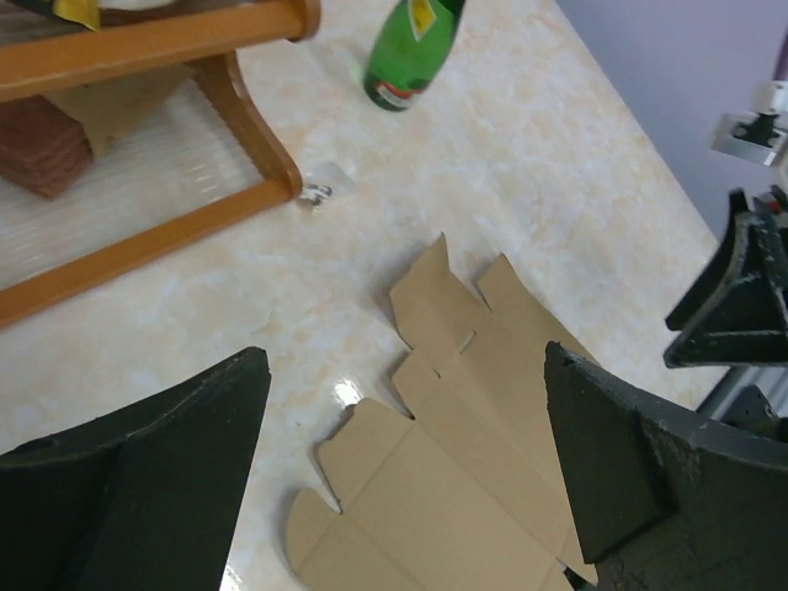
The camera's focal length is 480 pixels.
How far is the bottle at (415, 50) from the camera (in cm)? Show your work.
Actual size ≈ 6.4 cm
Edge pixels: (381, 33), (443, 64)
Size in pixels = √((443 − 381)² + (64 − 33)²) = 69 px
Distance = focal length × actual size / size in pixels = 480 × 6.4 / 69 = 44.5 cm
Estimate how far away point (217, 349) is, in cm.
35.4
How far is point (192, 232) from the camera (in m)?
0.352
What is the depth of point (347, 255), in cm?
42.8
